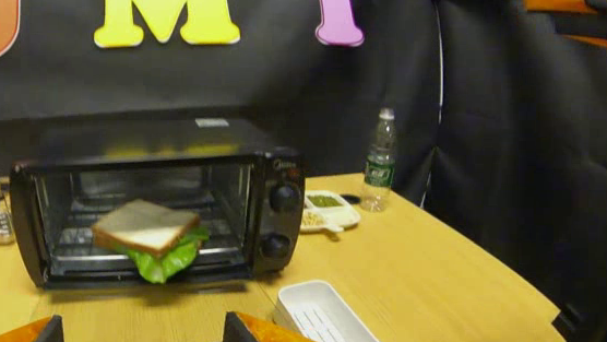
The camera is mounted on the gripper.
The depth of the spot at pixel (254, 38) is 733 millimeters.
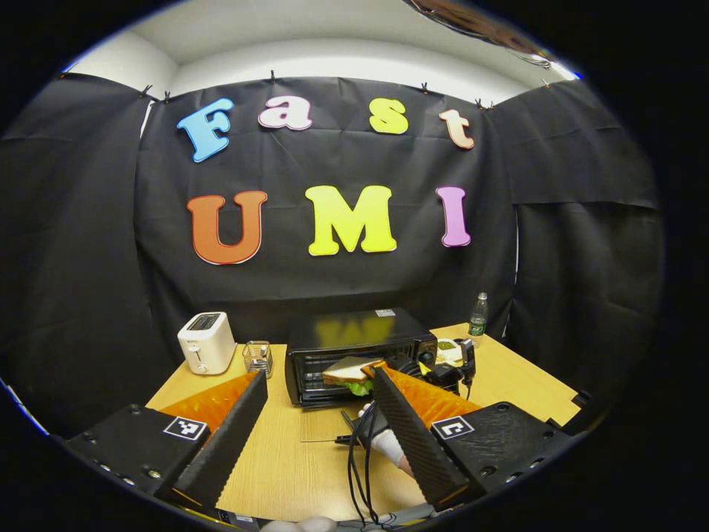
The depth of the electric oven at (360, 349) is 423 millimeters.
